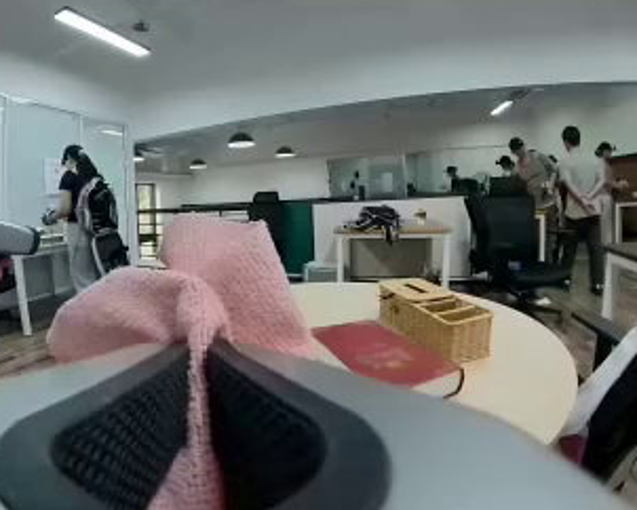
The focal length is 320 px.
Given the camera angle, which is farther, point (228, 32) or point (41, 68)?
point (228, 32)

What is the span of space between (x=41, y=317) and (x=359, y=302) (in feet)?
9.923

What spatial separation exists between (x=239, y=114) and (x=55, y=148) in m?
2.455

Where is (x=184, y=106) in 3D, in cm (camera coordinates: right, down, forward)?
(-182.1, -210.9, 389.8)

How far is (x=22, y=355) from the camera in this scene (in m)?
1.667

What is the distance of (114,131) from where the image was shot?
3739 millimetres

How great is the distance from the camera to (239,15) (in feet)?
11.526

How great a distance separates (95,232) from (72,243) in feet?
0.809

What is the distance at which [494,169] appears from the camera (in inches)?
274.91

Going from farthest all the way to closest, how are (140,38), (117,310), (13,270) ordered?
1. (140,38)
2. (13,270)
3. (117,310)

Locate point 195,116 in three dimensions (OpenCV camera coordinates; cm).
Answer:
(-164.5, -191.8, 390.4)

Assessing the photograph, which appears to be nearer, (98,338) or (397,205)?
(98,338)

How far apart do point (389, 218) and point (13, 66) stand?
14.301 feet

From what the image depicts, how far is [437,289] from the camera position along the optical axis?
850 mm

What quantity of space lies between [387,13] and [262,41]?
162.7 centimetres

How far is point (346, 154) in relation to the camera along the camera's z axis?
23.576ft

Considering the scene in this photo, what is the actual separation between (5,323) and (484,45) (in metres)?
5.882

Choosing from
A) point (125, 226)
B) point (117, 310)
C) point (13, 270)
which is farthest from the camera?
point (125, 226)

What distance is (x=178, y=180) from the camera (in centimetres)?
610.6

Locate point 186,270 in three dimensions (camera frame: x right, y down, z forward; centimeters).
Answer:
(-5.1, 0.8, 11.9)

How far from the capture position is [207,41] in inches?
143.89

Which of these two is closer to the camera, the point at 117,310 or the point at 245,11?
the point at 117,310

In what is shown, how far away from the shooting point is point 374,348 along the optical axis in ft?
2.177
